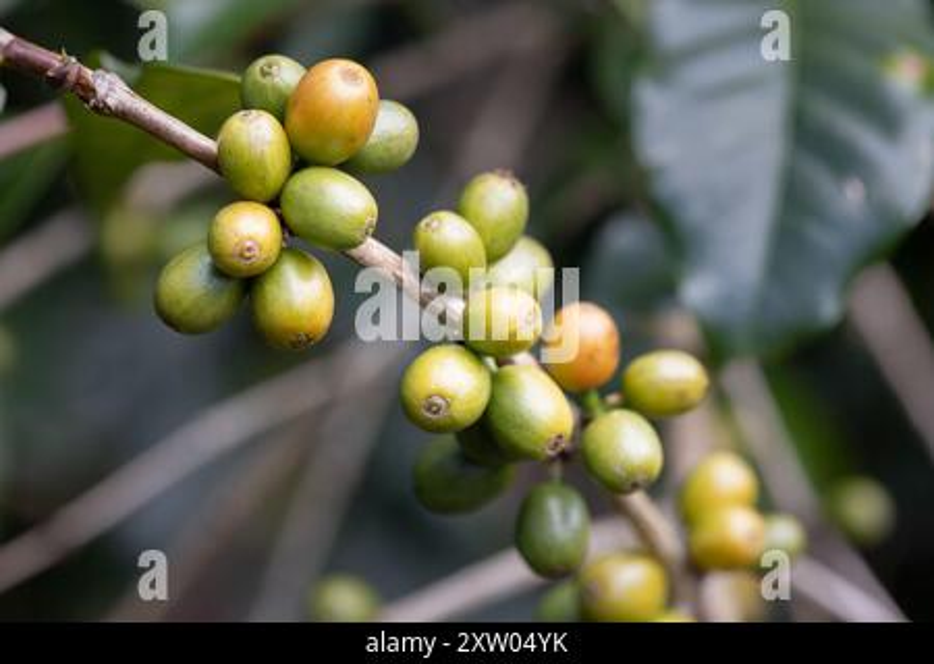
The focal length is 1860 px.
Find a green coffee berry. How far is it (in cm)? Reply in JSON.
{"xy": [293, 301], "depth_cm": 27.4}
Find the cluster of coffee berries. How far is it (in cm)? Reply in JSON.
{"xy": [289, 200], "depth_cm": 27.8}
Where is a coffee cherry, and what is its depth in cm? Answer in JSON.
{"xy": [333, 111], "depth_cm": 27.1}
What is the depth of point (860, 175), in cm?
38.5
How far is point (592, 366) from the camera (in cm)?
29.9
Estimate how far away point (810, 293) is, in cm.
37.5
